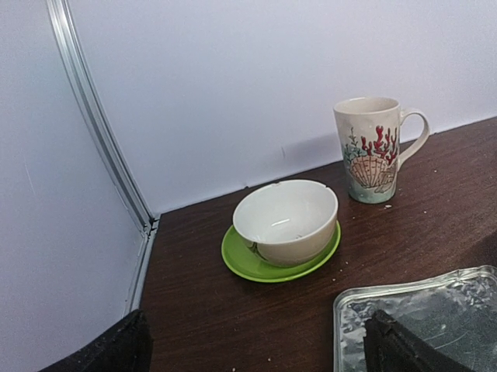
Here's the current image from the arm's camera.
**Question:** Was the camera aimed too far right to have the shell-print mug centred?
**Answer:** no

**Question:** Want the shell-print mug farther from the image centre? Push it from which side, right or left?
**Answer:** left

